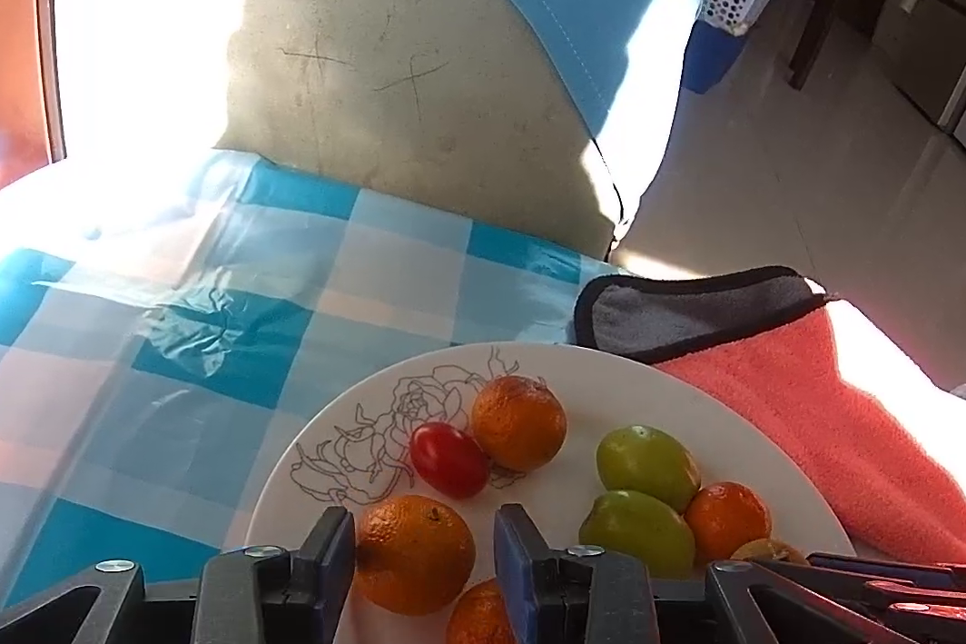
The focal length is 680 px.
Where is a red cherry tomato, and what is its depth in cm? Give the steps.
Location: (449, 459)
Edge pixels: (417, 428), (480, 491)
Span in the image = sqrt((480 - 417)**2 + (491 - 428)**2) = 89 px
Real span ~ 2.8 cm
Depth = focal length * real span / span in the image = 680 * 2.8 / 89 = 21.4 cm
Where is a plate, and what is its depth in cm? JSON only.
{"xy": [348, 459], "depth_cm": 20.5}
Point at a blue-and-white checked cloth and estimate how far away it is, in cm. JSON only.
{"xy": [96, 381], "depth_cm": 22.0}
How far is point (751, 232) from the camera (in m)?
1.093
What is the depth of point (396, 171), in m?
0.323
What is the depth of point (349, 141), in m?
0.318
